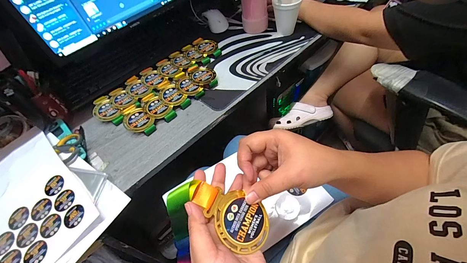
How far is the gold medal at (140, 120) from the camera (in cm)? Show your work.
Opposite edges: (126, 129), (147, 115)
Physical size ≈ 5.6 cm
Size in pixels = √((147 − 126)² + (129 − 115)²) = 25 px
Focal length ≈ 230 px
Depth = focal length × physical size / size in pixels = 230 × 5.6 / 25 = 51.5 cm
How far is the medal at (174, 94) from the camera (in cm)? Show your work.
Opposite edges: (163, 88), (180, 104)
Physical size ≈ 5.3 cm
Size in pixels = √((180 − 163)² + (104 − 88)²) = 23 px
Depth = focal length × physical size / size in pixels = 230 × 5.3 / 23 = 53.0 cm
